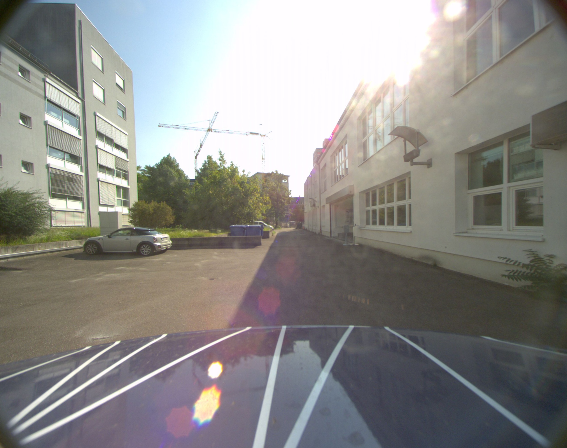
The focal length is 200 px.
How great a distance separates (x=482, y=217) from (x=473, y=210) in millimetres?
337

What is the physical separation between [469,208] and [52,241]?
16430 mm

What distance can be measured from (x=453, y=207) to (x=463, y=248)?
1.08 meters

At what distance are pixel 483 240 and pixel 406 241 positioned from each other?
248 centimetres

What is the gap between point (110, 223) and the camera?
12.2 metres

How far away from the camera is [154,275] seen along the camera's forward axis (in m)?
6.57

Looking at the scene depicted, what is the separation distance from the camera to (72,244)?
10224mm

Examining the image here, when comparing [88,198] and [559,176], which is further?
[88,198]

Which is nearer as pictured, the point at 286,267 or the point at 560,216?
the point at 560,216

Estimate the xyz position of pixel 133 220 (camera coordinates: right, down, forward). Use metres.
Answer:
(-14.84, -0.59, 19.49)

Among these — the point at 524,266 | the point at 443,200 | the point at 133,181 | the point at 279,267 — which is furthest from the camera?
the point at 133,181

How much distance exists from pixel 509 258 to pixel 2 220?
15980 millimetres

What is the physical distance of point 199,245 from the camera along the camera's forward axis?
1201 centimetres

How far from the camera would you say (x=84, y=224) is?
1702cm

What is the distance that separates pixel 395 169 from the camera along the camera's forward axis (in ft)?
25.9

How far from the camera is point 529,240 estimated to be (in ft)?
12.8

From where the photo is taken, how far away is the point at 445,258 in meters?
5.57

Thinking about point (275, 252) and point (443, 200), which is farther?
point (275, 252)

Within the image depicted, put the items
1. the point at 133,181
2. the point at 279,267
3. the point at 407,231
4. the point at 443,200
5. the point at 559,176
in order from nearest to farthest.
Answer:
the point at 559,176 → the point at 443,200 → the point at 279,267 → the point at 407,231 → the point at 133,181

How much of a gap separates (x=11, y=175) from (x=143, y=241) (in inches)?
432

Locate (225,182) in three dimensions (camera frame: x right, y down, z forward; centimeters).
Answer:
(-603, -453, 2043)

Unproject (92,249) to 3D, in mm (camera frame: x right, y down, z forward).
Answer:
(-9017, 1110, 9341)

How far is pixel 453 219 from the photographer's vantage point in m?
5.24
